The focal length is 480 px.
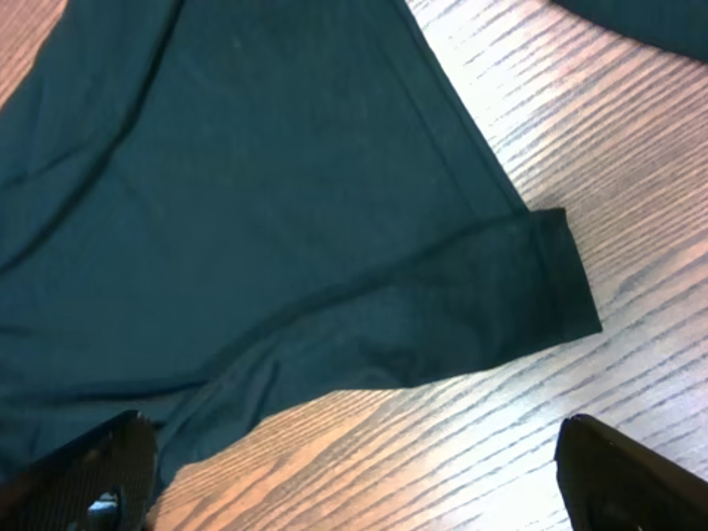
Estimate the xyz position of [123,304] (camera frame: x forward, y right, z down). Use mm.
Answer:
(326, -158, 27)

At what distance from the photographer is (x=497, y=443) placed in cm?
27.2

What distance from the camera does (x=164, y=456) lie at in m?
0.333

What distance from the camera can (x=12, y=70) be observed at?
0.317m

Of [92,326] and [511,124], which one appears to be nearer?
[511,124]

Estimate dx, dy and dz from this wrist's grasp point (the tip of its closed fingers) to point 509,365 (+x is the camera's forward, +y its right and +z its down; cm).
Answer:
(16.7, 8.5, 2.0)

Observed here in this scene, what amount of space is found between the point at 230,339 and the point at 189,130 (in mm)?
132

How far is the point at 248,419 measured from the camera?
311 mm

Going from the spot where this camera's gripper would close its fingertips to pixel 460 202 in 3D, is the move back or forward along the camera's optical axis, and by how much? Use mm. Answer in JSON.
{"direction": "forward", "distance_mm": 157}

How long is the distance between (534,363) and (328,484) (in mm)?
153

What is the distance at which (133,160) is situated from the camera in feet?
0.994

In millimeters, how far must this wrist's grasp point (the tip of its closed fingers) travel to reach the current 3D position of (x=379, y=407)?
200

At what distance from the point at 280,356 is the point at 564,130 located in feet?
0.666

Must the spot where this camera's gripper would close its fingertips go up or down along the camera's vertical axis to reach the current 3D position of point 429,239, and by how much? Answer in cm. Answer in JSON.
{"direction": "up", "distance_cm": 4.8}

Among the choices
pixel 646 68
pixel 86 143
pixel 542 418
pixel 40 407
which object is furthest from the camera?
pixel 40 407

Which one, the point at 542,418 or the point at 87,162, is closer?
the point at 542,418

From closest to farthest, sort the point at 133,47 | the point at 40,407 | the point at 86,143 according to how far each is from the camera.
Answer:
the point at 133,47, the point at 86,143, the point at 40,407

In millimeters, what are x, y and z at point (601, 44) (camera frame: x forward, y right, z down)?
(221, 116, -103)

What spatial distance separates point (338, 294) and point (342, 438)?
0.306 ft

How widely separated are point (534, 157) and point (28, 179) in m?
0.324

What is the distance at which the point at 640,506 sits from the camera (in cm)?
6.9

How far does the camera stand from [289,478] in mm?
316

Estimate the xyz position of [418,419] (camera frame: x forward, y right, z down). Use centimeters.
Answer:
(28.2, 3.8, 9.1)

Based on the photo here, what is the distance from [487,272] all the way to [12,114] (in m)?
0.325

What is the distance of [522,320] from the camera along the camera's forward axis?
253 millimetres

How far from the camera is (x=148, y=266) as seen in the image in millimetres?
315

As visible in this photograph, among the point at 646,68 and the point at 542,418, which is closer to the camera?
the point at 646,68
